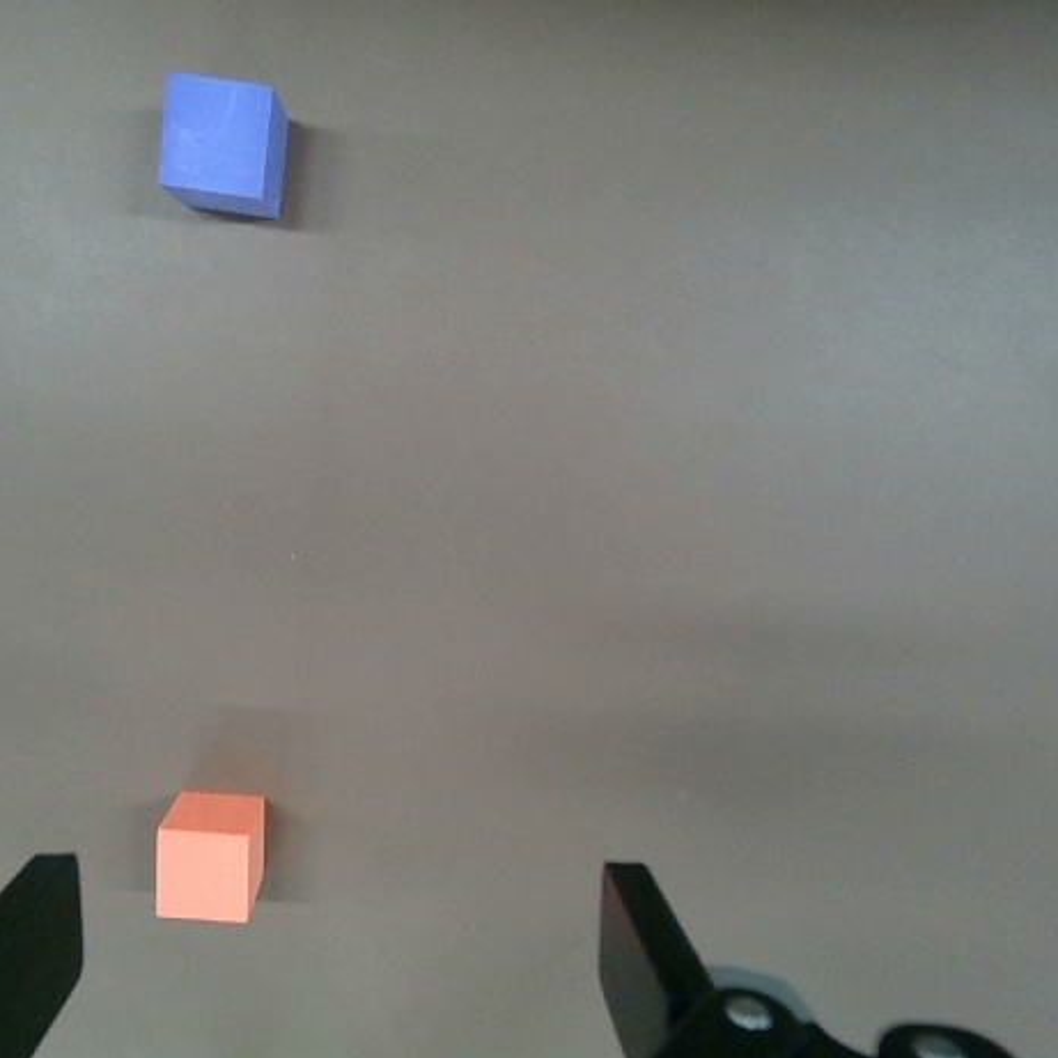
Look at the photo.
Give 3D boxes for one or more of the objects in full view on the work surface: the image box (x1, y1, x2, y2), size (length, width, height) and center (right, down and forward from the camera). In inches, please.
orange cube: [156, 792, 266, 923]; [2.7, 2.6, 2.3]; [-8.2, 8.6, 22.6] in

